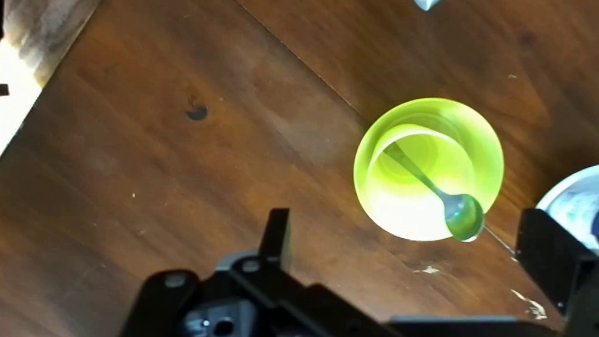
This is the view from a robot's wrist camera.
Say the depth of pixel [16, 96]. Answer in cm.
117.8

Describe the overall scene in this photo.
A brown wooden surface is seen from above, with a yellow-green cup on a matching round dish and a spoon resting across them. Part of a round white item with some blue shows at the right edge. Dark gripper parts fill the bottom of the view.

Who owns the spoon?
The photo can't tell.

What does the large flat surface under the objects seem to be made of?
Wood

